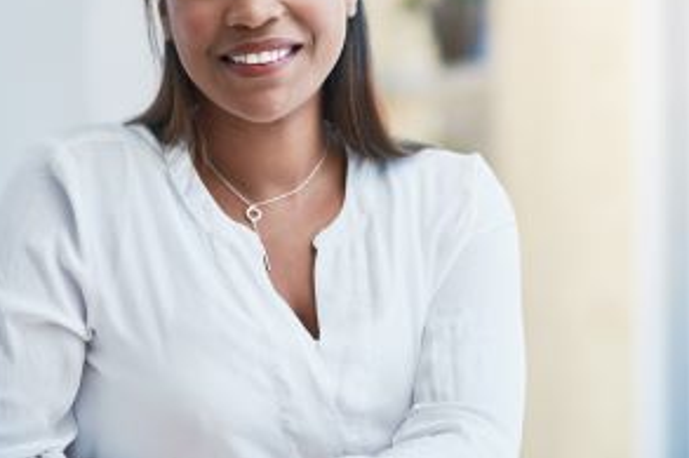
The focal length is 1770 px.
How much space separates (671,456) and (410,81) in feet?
3.06

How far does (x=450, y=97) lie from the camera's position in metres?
3.43

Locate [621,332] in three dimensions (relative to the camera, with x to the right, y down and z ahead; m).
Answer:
(0.47, 0.18, 2.98)

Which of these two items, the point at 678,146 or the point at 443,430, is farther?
the point at 678,146

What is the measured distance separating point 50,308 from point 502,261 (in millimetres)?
385

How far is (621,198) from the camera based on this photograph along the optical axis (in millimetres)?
2982

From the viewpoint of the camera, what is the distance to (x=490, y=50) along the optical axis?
126 inches

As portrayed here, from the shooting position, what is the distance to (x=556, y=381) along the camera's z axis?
3.07m

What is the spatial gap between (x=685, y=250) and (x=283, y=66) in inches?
64.8

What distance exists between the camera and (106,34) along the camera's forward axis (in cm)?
437

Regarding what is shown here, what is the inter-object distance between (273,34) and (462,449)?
0.38 m

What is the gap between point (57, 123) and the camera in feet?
14.4

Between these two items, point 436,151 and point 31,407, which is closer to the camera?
point 31,407

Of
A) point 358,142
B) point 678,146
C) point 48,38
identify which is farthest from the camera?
point 48,38

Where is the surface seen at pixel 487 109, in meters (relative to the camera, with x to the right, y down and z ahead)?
(0.27, -0.23, 3.34)

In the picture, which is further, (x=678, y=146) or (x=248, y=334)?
(x=678, y=146)

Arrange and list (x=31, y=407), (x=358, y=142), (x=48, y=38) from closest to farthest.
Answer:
(x=31, y=407) → (x=358, y=142) → (x=48, y=38)

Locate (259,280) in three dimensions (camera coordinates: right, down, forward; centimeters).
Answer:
(-7, 4, 141)

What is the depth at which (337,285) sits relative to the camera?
1.44 m

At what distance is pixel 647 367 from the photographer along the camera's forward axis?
2979mm

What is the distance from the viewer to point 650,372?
298 centimetres

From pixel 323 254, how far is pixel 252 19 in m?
0.20

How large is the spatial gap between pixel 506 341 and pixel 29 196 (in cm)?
40
